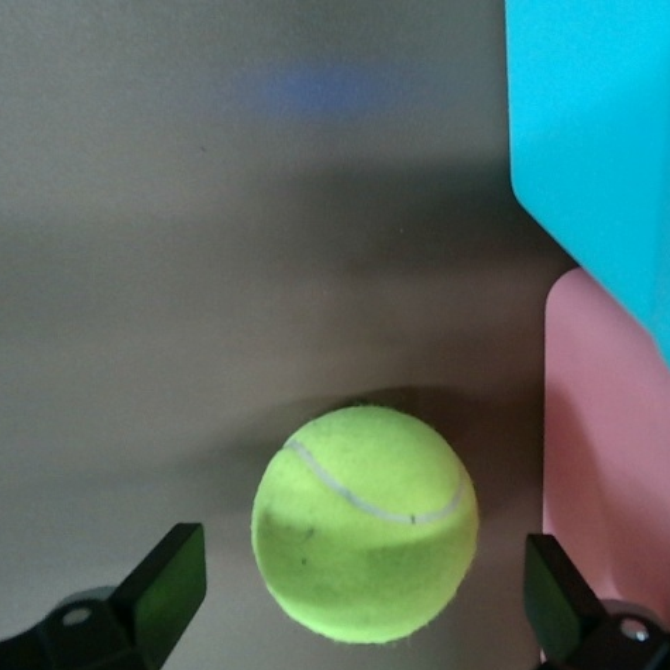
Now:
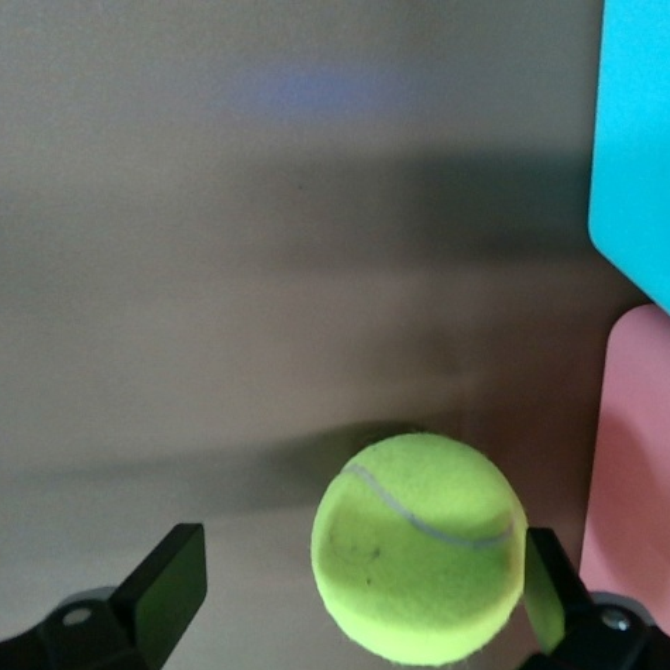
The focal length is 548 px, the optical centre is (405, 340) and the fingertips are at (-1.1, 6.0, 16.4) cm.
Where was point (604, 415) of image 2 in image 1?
[547, 387]
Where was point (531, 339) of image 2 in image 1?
[470, 312]
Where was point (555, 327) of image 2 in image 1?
[492, 300]
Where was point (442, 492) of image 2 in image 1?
[380, 467]
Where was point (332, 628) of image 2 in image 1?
[277, 611]
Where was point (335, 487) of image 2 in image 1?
[272, 465]
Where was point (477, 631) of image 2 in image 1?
[420, 607]
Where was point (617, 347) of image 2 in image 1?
[552, 316]
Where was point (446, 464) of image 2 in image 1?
[387, 437]
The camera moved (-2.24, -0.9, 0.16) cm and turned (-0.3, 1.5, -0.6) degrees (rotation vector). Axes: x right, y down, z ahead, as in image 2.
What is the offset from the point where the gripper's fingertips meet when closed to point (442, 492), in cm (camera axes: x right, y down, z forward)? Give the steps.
Match in image 1: (380, 467)
Lens distortion: small
Corrected for the turn = (380, 467) rotated by (0.3, -1.5, 0.6) degrees = (364, 464)
Disparity in x = 364 - 442 = -78 px
Pixels from centre = 364 - 405 = -41 px
Depth = (focal length · move right - pixels from centre · move ahead) / disparity = (548 · (-2.24) - (-41) · 0.16) / (-78) = (-1227.52 - (-6.56)) / (-78) = -1220.96 / (-78) = 15.7 cm
Right of the camera = (x - centre x) · depth / focal length = (442 - 405) · 15.7 / 548 = 1.1 cm
Down from the camera = (y - centre y) · depth / focal length = (492 - 340) · 15.7 / 548 = 4.4 cm
From the fingertips = (right, down, depth) - fingertips = (1.1, 4.4, 15.7) - (-1.1, 6.0, 16.4) = (2.2, -1.6, -0.7) cm
Is that point where the fingertips would close? maybe
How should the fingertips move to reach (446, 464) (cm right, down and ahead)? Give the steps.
Match in image 1: (387, 437)
Lens distortion: small
Corrected for the turn = (387, 437) rotated by (0.3, -1.5, 0.6) degrees = (372, 434)
Disparity in x = 372 - 446 = -74 px
Pixels from centre = 372 - 405 = -33 px
Depth = (focal length · move right - pixels from centre · move ahead) / disparity = (548 · (-2.24) - (-33) · 0.16) / (-74) = (-1227.52 - (-5.28)) / (-74) = -1222.24 / (-74) = 16.5 cm
Right of the camera = (x - centre x) · depth / focal length = (446 - 405) · 16.5 / 548 = 1.2 cm
Down from the camera = (y - centre y) · depth / focal length = (464 - 340) · 16.5 / 548 = 3.7 cm
From the fingertips = (right, down, depth) - fingertips = (1.2, 3.7, 16.5) - (-1.1, 6.0, 16.4) = (2.3, -2.3, 0.1) cm
Is that point where the fingertips would close? no
